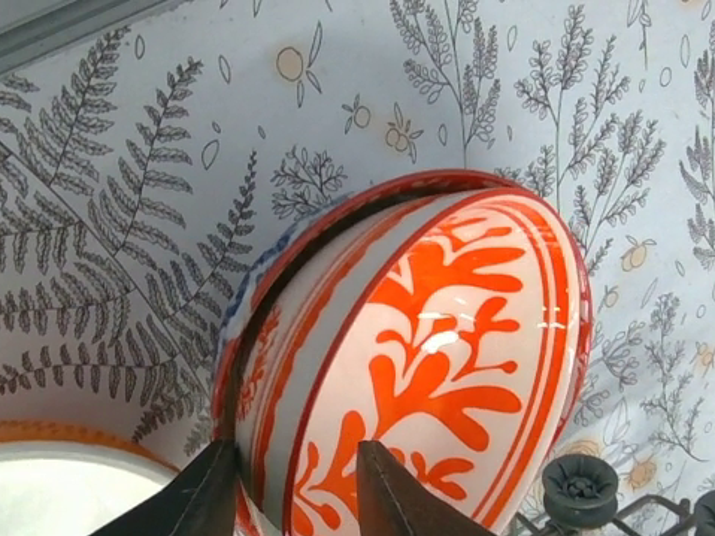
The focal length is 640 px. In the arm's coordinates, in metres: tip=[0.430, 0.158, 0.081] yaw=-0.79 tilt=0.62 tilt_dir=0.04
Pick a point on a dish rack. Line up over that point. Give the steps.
Dish rack: at (536, 533)
Going straight down, the gripper lands at: (211, 347)
Gap right in the image ≈ 0.138 m
Gap up in the image ≈ -0.108 m
Image right, in the arm's axes = (cos(yaw), sin(yaw)) = (cos(-0.79), sin(-0.79)) = (0.704, -0.710)
Image up, in the arm's axes = (-sin(yaw), cos(yaw)) = (0.710, 0.704)
Move = gap right × image right + gap up × image up = 0.138 × (0.704, -0.710) + (-0.108) × (0.710, 0.704) = (0.020, -0.174) m
Goal = tip + move = (0.430, 0.158) + (0.020, -0.174) = (0.450, -0.016) m
Distance to move = √(0.020² + (-0.174)²) = 0.175 m
Lined up to begin with (within 0.02 m)? 0.175 ≥ 0.02, so no
